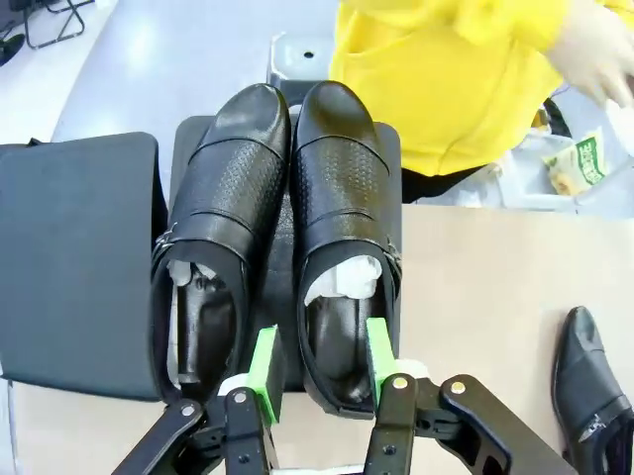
Query: Now determine: pixel (577, 125) or pixel (602, 202), which is farther from the camera?
1: pixel (577, 125) 2: pixel (602, 202)
Result: 1
Query: Say the depth of pixel (272, 78).
1: 108.9cm 2: 238.5cm
Result: 1
Query: Given pixel (306, 60) and pixel (323, 147), return the one farther from the camera.
1: pixel (306, 60) 2: pixel (323, 147)
Result: 1
Query: Give the 3D distance separating pixel (306, 60) and pixel (94, 334).
1: 110.0cm 2: 24.9cm 3: 52.3cm 4: 11.8cm
Result: 1
Query: need distance pixel (602, 202) to pixel (577, 125)
1: 90.5cm 2: 147.1cm 3: 239.0cm 4: 55.7cm
Result: 4
Query: how far away is pixel (94, 334) from the camera in this shot
1: 44.5cm 2: 28.5cm
Result: 2
